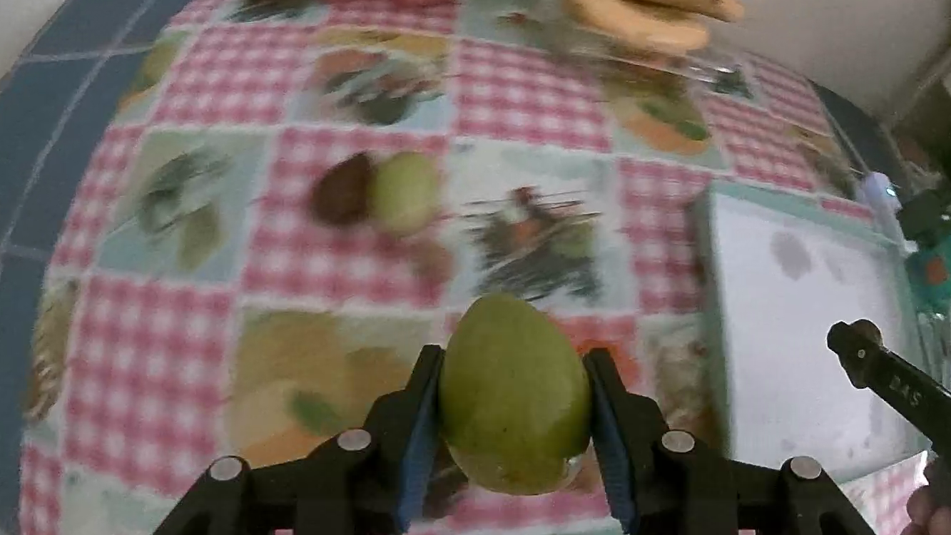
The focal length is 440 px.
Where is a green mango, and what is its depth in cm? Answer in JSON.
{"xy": [515, 394], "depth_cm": 8.9}
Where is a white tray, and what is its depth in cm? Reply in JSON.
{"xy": [802, 312], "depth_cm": 31.1}
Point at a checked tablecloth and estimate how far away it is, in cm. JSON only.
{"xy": [160, 369], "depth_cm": 18.7}
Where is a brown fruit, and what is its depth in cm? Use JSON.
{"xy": [344, 190], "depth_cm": 24.1}
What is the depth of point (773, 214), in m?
0.336
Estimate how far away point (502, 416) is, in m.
0.087
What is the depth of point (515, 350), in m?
0.095
